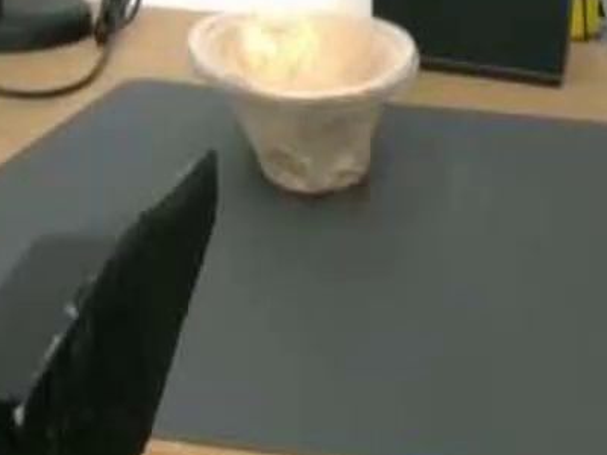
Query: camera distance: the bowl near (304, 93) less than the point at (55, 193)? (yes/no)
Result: yes
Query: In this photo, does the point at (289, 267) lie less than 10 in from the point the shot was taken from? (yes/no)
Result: no
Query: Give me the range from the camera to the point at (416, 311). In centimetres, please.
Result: Roughly 39.0 cm from the viewpoint.
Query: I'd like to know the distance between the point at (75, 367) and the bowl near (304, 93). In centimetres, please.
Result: Roughly 34.2 cm in a straight line.
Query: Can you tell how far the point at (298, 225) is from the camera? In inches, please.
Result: 18.6 in, roughly.
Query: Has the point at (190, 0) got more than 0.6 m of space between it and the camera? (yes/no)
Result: yes
